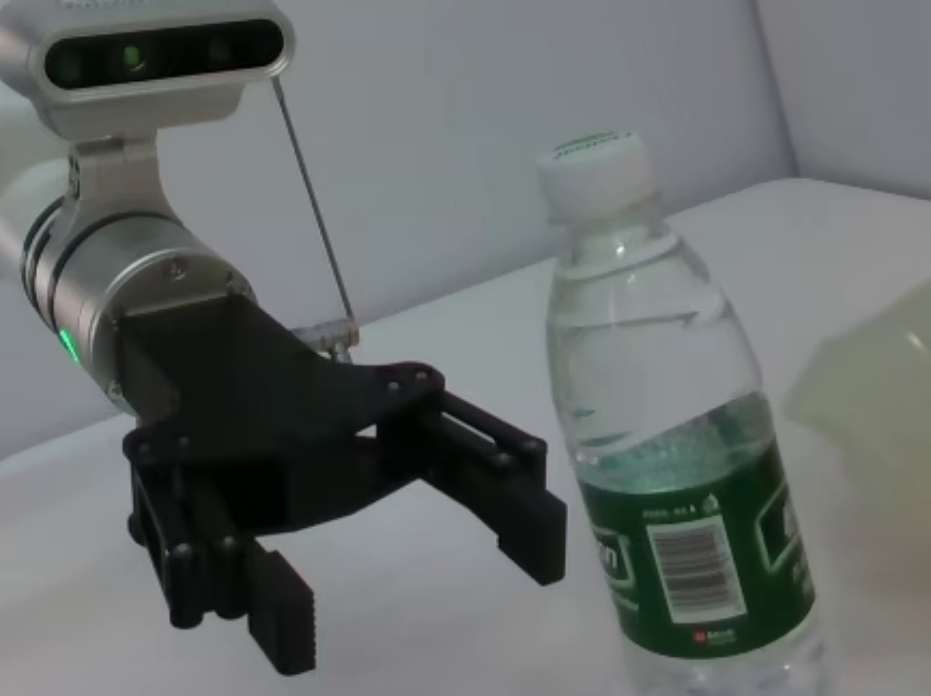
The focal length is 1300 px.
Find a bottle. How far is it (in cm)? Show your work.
Pixel: (661, 462)
Edges: (568, 451), (766, 398)
Size in pixels = √((766 - 568)² + (451 - 398)²) = 205 px
Real size ≈ 5.8 cm
Distance = focal length · real size / size in pixels = 1300 · 5.8 / 205 = 36.8 cm
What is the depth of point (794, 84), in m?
0.91
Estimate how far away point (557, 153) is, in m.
0.38
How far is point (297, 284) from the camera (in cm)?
88.8
